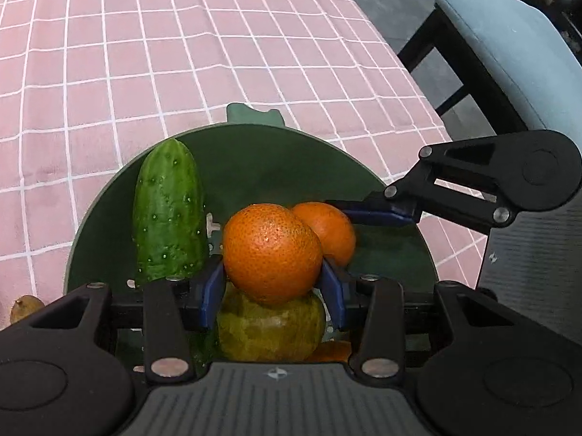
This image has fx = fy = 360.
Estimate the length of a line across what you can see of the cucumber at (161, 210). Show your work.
True span: about 3.3 cm
Endpoints: (132, 213), (204, 206)
Span in pixels = sqrt((204 - 132)^2 + (213 - 206)^2) = 72 px
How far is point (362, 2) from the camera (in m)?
1.35
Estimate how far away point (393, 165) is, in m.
0.33
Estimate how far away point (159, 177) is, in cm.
15.0
